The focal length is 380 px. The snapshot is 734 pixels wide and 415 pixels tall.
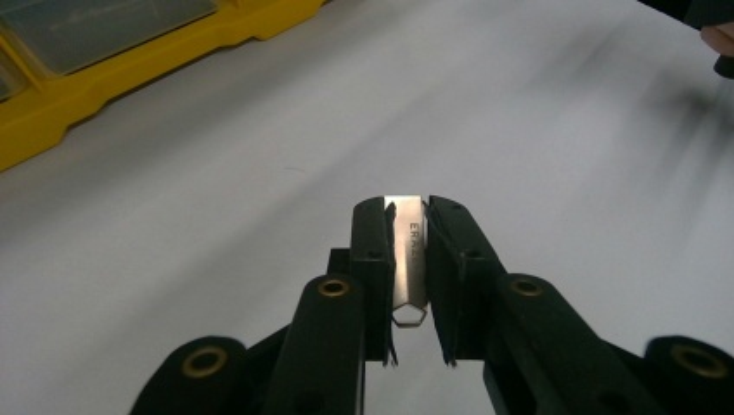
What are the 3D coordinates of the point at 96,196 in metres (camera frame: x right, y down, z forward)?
(-0.137, -0.005, 0.190)

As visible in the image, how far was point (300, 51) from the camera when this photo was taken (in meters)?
0.264

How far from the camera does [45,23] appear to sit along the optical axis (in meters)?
0.175

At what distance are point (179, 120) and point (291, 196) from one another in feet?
0.278

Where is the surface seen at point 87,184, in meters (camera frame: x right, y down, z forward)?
(-0.144, -0.012, 0.192)

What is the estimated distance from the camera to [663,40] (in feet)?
1.090

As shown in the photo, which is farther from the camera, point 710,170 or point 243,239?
point 710,170

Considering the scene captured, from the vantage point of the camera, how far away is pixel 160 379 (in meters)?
0.054

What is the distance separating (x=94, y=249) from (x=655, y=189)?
327 millimetres

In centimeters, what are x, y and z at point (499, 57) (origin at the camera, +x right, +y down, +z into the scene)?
(10.4, -11.6, 29.0)

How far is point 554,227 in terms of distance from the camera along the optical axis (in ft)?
0.715

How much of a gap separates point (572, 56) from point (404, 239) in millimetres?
294

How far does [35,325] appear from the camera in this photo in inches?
6.17

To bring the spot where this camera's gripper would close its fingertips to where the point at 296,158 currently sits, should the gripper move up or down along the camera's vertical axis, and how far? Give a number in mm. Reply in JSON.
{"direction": "up", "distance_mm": 35}

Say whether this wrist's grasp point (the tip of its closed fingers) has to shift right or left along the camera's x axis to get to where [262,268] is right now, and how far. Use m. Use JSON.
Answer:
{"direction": "left", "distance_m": 0.061}

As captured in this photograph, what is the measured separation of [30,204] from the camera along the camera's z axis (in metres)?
0.183

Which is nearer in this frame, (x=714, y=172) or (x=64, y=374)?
(x=64, y=374)

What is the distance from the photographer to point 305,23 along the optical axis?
0.280 meters

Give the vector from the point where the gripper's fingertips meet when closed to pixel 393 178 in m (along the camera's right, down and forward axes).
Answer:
(0.006, -0.023, 0.107)

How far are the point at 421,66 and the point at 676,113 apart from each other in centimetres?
20.0

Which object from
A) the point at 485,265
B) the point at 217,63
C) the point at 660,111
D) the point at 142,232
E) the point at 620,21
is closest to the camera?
the point at 485,265

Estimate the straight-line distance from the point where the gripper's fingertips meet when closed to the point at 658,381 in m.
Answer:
0.069

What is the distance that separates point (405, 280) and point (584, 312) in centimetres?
15.3

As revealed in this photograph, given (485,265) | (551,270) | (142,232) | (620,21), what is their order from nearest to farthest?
1. (485,265)
2. (142,232)
3. (551,270)
4. (620,21)

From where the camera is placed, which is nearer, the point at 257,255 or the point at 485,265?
the point at 485,265

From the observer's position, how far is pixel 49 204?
184 mm
